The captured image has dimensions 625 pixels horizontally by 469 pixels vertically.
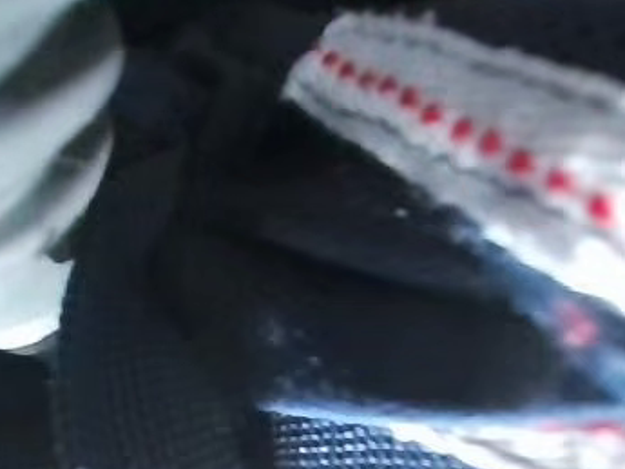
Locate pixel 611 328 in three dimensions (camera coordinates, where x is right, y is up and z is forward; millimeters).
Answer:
(23, -8, 50)

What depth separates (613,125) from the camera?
0.051 m

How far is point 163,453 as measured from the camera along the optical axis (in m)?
0.050

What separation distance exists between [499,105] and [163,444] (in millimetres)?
42

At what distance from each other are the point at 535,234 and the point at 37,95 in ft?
0.153

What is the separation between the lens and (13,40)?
0.053 metres

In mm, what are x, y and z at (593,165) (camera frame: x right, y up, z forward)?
(20, 5, 50)

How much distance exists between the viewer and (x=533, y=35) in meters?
0.060

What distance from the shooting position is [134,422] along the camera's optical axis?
0.163 ft

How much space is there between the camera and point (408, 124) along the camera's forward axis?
0.060 m

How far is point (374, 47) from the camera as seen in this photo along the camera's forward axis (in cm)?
6.5

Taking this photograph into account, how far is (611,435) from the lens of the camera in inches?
1.95

